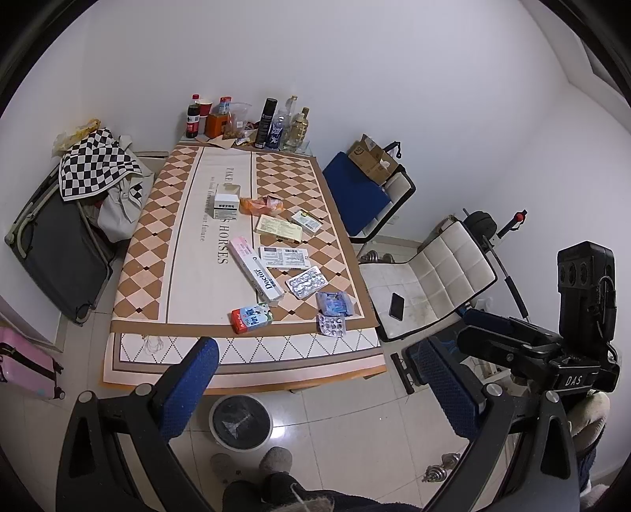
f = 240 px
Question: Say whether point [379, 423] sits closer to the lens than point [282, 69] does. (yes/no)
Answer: no

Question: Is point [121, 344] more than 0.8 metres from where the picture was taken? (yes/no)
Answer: no

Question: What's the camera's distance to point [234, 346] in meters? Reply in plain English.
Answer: It's roughly 0.512 metres from the lens.

